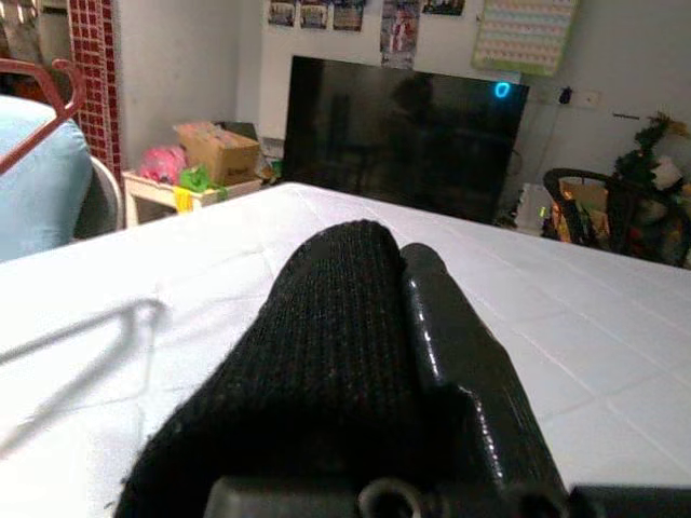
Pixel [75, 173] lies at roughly 811 millimeters from the camera.
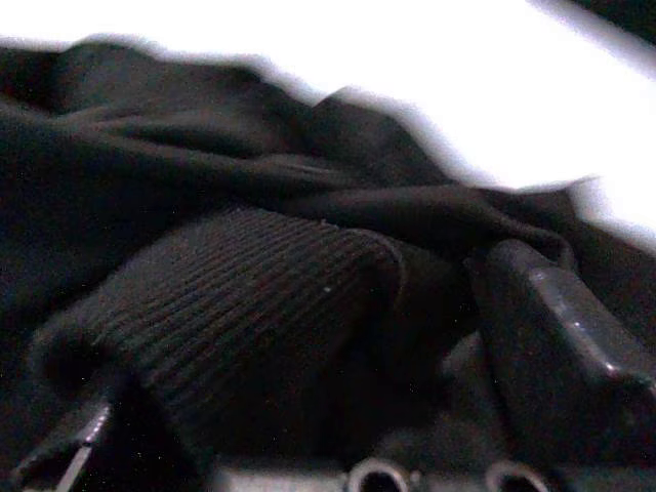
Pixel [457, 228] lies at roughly 93 millimeters from the camera.
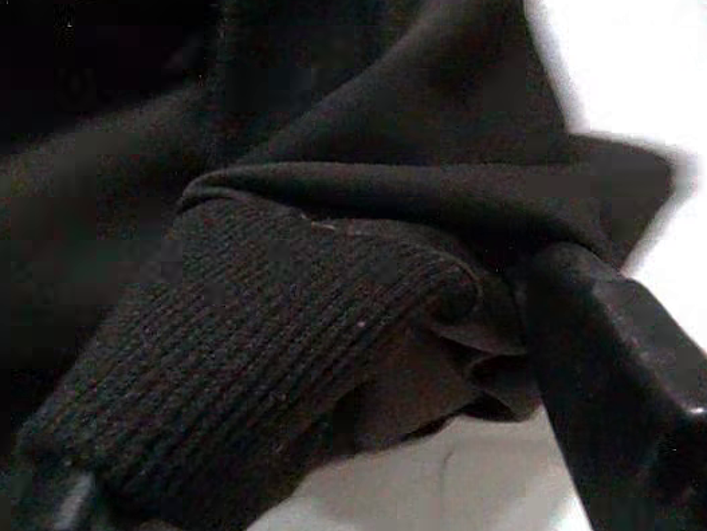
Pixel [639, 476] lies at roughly 63 millimeters from the camera.
